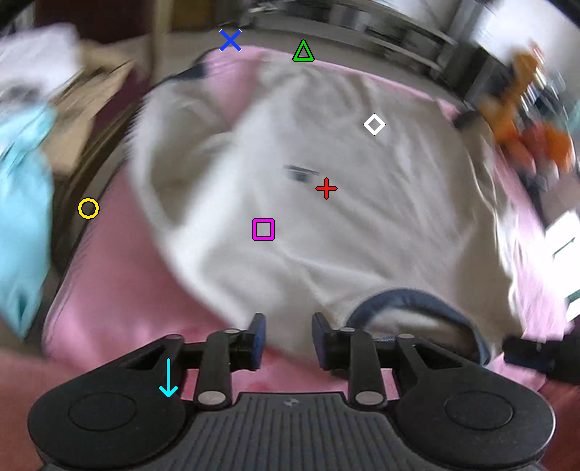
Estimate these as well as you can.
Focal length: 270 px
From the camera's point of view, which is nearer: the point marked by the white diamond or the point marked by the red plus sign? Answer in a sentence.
The point marked by the red plus sign is closer to the camera.
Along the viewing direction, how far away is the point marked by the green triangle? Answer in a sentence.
It's roughly 1.452 metres from the lens.
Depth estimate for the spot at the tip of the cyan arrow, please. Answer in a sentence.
The camera is 0.057 metres from the spot at the tip of the cyan arrow.
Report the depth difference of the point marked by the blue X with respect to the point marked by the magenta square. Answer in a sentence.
The gap is 1.146 metres.
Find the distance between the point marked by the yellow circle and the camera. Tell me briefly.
Looks like 0.209 metres.
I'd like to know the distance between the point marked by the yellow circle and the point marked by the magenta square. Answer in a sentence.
I'd say 0.181 metres.
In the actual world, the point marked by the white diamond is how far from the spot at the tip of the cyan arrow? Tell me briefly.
Looks like 0.417 metres.
